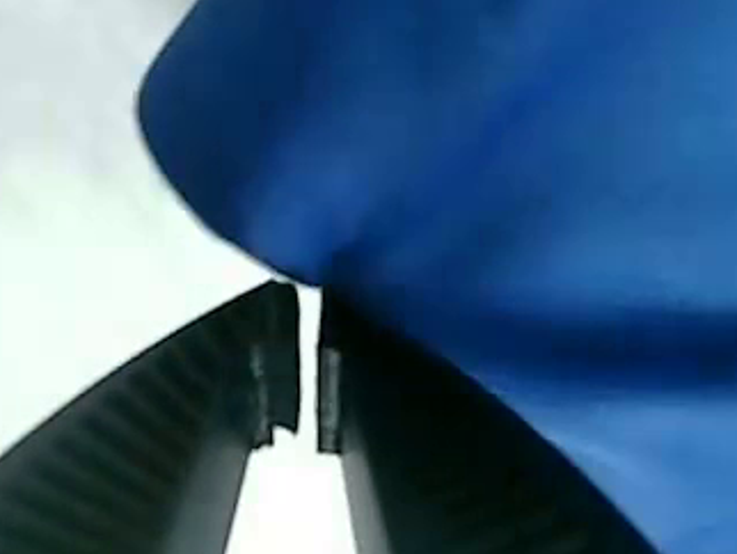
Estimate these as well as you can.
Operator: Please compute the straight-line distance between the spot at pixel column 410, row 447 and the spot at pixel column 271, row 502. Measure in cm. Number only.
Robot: 9.1
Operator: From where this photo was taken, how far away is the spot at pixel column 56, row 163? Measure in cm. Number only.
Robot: 15.0
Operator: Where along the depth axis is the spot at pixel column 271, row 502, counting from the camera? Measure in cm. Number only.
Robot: 19.0
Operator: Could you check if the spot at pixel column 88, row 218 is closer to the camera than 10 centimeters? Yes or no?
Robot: no
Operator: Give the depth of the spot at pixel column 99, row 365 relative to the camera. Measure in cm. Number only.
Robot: 17.6
